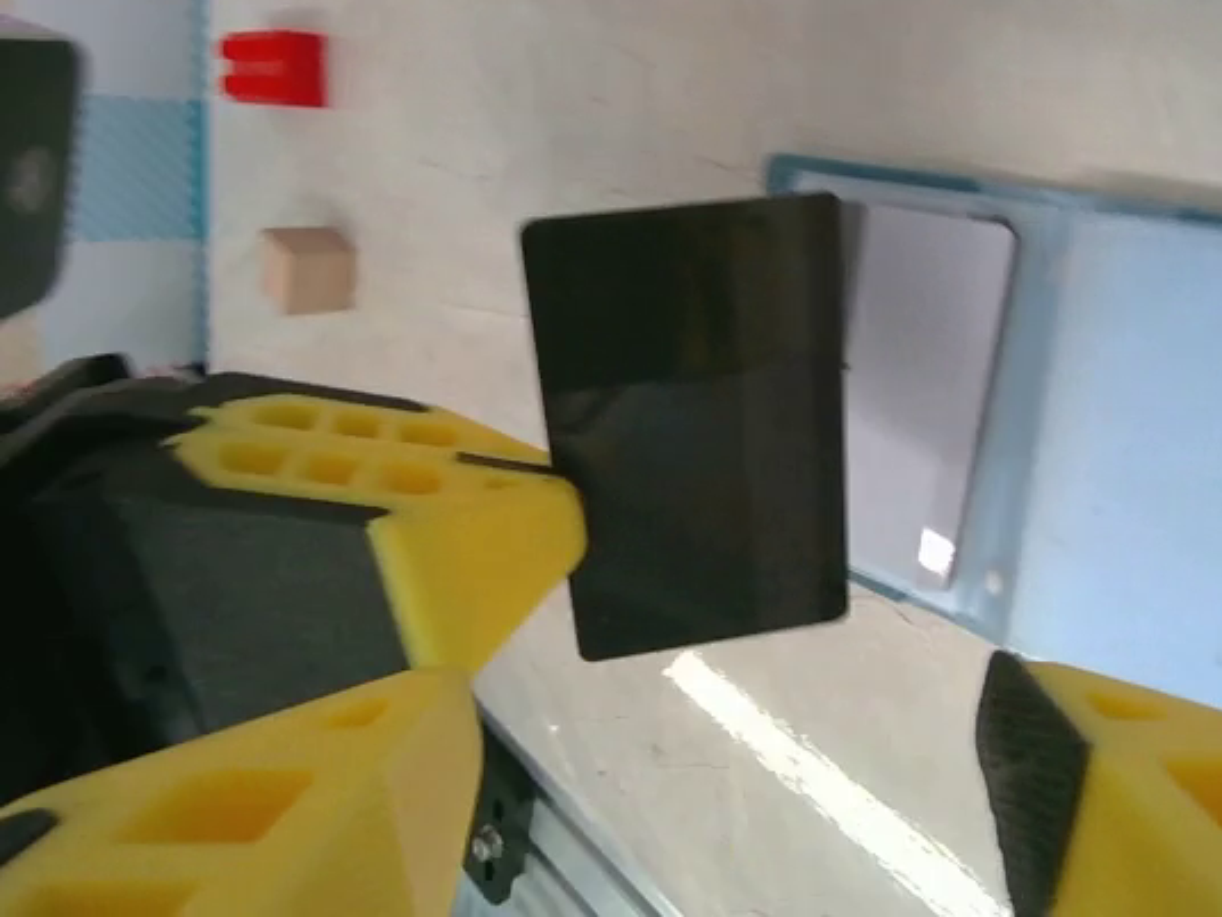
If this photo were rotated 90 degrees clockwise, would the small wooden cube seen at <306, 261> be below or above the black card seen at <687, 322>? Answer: Above.
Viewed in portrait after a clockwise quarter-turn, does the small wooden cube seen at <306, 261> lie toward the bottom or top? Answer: Top.
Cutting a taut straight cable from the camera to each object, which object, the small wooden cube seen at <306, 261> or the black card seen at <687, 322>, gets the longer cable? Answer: The small wooden cube.
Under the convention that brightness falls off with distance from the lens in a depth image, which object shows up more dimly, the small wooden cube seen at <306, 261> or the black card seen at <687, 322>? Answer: The small wooden cube.
